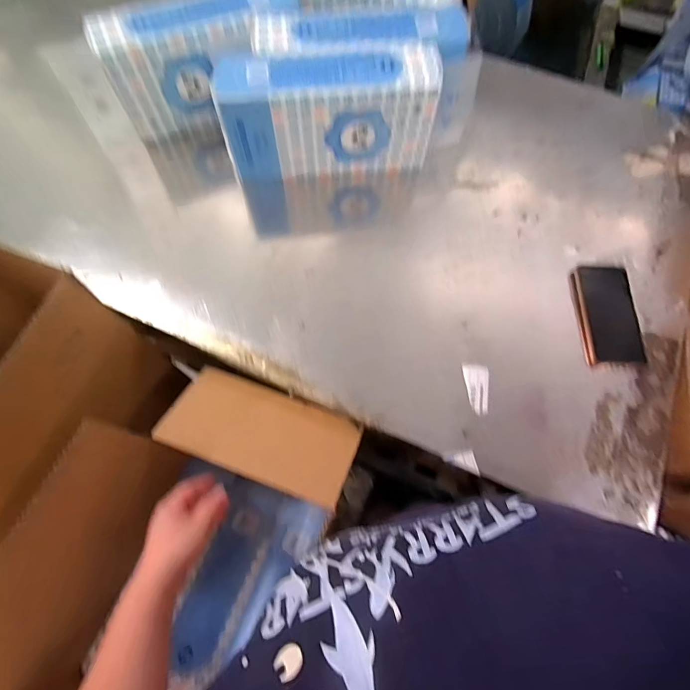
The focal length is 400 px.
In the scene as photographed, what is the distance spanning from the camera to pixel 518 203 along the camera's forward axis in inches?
27.60

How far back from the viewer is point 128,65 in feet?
2.017

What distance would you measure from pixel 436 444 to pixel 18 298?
2.420 feet

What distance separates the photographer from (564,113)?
0.787 meters

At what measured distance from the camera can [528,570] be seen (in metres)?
0.219

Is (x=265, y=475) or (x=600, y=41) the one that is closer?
(x=265, y=475)

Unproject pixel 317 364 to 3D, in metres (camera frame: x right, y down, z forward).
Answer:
(-0.039, 0.027, 0.569)

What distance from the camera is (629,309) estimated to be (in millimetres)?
604

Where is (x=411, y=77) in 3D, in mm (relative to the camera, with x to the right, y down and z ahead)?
(96, -383, 571)

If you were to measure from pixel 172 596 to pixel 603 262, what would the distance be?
2.440ft

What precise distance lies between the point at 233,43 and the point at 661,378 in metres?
0.834

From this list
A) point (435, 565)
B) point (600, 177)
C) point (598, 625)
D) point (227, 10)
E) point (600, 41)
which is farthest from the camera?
point (600, 41)

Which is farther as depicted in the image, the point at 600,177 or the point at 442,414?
the point at 600,177

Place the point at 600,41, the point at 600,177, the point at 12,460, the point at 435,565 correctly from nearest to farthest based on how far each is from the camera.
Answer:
1. the point at 435,565
2. the point at 12,460
3. the point at 600,177
4. the point at 600,41

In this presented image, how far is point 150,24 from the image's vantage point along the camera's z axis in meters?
0.608

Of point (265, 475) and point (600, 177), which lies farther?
point (600, 177)

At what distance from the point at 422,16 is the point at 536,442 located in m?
0.673

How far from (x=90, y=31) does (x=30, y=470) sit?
630 millimetres

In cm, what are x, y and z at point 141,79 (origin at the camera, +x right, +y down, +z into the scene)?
(-32.8, -42.6, 64.0)

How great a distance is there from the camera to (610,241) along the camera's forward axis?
66.5 centimetres

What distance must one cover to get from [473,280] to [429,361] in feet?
0.535

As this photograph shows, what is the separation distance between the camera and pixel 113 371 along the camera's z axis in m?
0.567

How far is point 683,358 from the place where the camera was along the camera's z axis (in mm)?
581
